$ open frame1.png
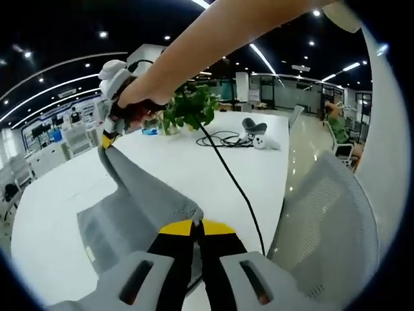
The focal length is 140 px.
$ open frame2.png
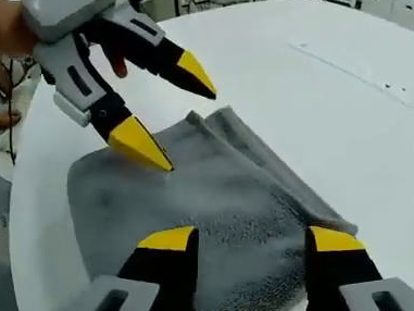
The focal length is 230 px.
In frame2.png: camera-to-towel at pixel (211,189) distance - 0.187 m
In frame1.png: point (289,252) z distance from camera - 0.158 m
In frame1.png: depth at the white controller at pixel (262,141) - 0.600 m
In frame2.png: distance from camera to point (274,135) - 0.247 m
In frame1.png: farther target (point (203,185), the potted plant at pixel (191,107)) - The potted plant at pixel (191,107)
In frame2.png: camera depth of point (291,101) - 0.284 m
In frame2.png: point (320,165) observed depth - 0.208 m
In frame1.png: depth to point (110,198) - 0.329 m
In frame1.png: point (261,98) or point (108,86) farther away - Point (261,98)
